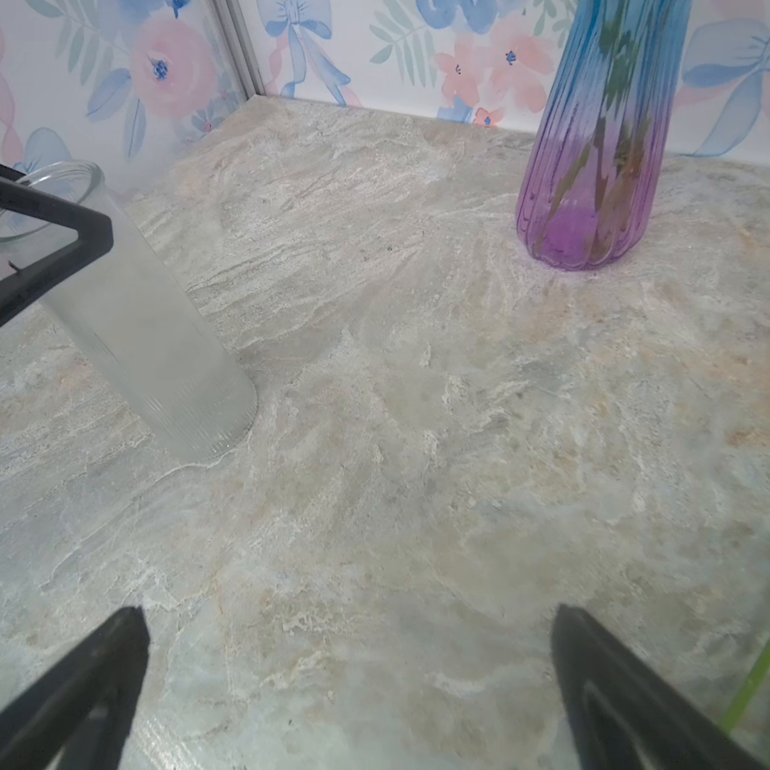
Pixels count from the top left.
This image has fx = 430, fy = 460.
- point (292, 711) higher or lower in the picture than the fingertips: lower
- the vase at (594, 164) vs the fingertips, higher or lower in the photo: higher
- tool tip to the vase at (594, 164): 36 cm
